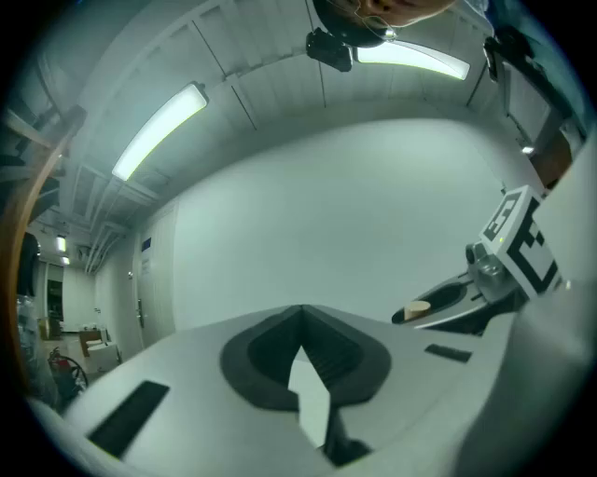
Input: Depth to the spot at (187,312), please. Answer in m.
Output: 0.688 m, roughly.
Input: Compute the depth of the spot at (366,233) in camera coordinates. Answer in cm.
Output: Somewhere near 57.9 cm.
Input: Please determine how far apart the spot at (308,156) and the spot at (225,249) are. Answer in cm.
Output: Straight line: 71.0 cm.
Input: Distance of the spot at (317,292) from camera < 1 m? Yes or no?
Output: Yes
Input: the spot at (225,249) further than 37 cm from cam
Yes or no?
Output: Yes
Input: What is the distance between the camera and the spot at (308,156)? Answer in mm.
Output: Approximately 757 mm.
